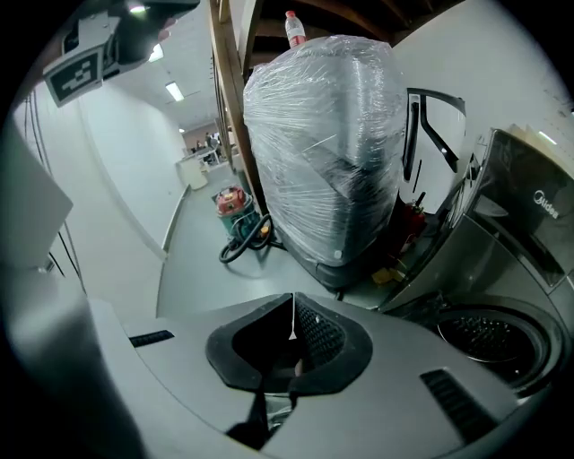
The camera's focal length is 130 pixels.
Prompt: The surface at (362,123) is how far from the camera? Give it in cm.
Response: 25.9

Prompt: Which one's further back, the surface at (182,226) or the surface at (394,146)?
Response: surface at (182,226)

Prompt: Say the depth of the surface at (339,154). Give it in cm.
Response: 32.8

